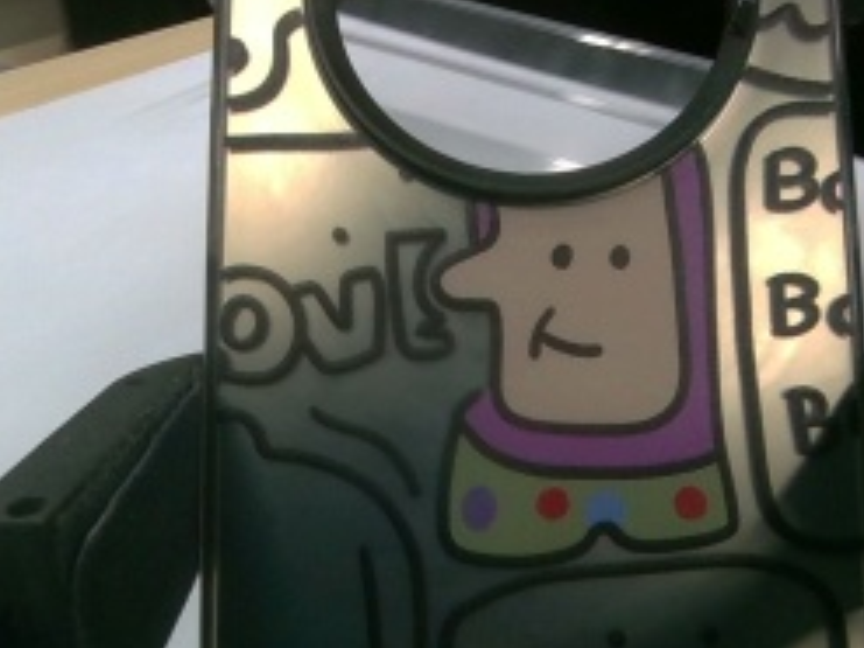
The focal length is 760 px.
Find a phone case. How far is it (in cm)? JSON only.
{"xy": [540, 572], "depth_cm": 7.8}
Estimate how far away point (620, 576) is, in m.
0.078
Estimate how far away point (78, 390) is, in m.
0.257
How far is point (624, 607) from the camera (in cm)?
7.8
